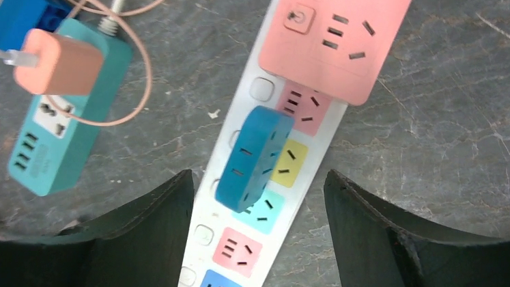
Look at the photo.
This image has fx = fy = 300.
In this photo, which edge of the blue plug block at [254, 158] faces toward the pink adapter: left or right?
right
Viewing this photo upside down, on which side of the pink adapter does the blue plug block at [254, 158] appear: left or right?
right
